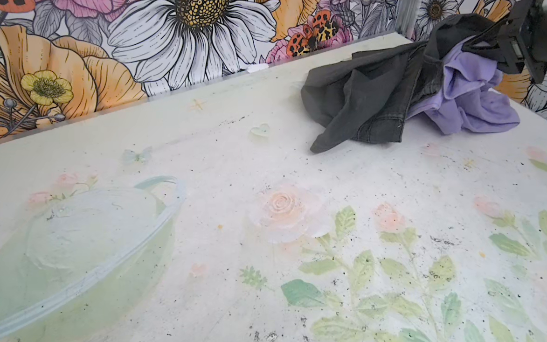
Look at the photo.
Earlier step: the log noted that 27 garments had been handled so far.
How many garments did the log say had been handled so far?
27 garments

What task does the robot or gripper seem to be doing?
It seems to be handling the bunched-up clothes, perhaps to pick them up or sort them.

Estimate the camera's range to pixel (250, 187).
46.9cm.

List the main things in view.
Dark grey garment, purple cloth, flower-printed surface, floral backdrop, part of a black gripper

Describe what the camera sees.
A pale, speckled surface with faded roses, green leaves and a light green painted shape fills most of the view. A dark grey garment and a purple cloth lie bunched together on it at the upper right. Behind it is a boldly patterned backdrop of large flowers with a red and black spotted butterfly.

